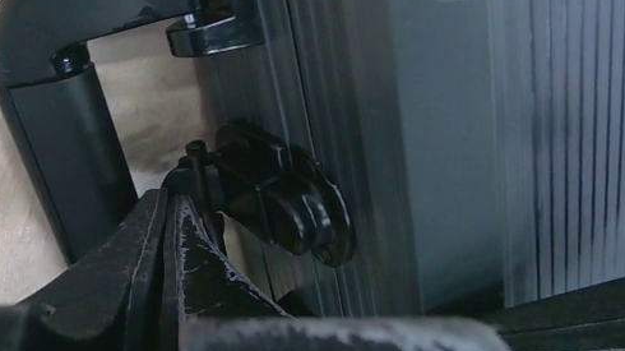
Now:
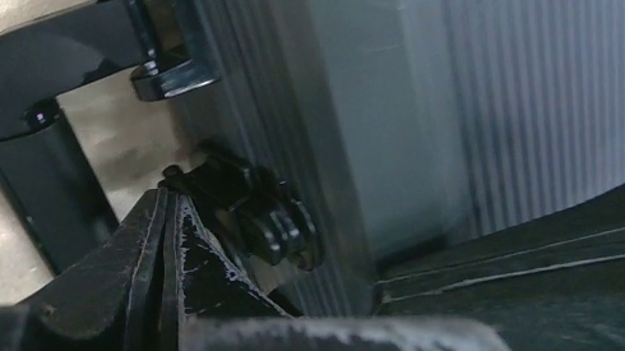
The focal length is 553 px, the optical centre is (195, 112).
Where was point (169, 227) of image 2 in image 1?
on the gripper
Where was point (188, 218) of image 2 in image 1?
on the gripper
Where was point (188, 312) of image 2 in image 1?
on the gripper
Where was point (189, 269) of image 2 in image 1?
on the gripper
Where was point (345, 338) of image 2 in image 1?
on the gripper
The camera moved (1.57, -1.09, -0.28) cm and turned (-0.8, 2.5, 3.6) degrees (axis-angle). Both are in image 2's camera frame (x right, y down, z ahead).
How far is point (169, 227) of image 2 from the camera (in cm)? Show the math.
In image 1: it moves with the camera, so can't triangulate
Depth: about 11.2 cm
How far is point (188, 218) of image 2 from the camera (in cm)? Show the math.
In image 1: it moves with the camera, so can't triangulate
Depth: about 11.9 cm
